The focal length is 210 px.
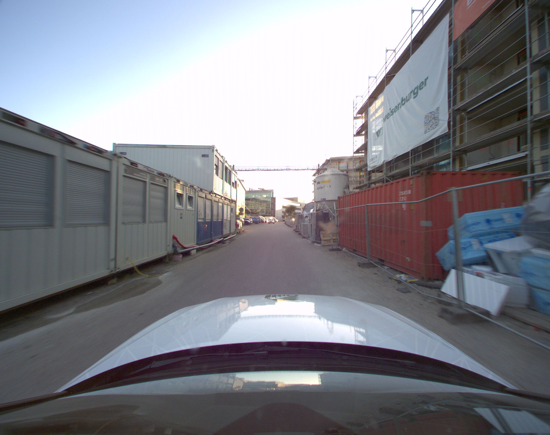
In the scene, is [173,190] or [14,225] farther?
[173,190]

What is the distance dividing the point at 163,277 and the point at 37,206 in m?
3.22

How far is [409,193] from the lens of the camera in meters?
5.33

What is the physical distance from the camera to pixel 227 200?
16.4m

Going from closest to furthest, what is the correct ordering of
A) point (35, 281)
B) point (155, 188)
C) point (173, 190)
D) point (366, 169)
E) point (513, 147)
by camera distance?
1. point (35, 281)
2. point (155, 188)
3. point (173, 190)
4. point (513, 147)
5. point (366, 169)

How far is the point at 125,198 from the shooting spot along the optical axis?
5222mm

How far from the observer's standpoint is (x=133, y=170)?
214 inches

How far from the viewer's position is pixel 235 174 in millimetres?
18709

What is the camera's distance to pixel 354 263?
727cm

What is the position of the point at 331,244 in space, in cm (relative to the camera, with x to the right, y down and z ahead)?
(301, 157, 1181)

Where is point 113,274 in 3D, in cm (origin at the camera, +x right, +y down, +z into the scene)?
(-385, 133, 480)

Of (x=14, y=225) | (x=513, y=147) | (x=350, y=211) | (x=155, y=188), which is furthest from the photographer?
(x=513, y=147)

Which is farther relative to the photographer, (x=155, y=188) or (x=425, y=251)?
(x=155, y=188)

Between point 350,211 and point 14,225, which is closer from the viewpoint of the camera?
point 14,225

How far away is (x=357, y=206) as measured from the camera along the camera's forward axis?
332 inches

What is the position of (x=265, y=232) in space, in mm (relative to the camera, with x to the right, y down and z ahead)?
(-1652, 2025, 25993)

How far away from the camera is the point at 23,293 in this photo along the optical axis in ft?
10.2

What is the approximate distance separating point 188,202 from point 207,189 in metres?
3.00

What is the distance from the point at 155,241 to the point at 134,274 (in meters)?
1.06

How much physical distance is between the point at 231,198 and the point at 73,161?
13487 mm

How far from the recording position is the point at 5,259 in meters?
2.90

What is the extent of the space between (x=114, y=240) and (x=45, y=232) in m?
1.46

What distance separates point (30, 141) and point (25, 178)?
0.58m
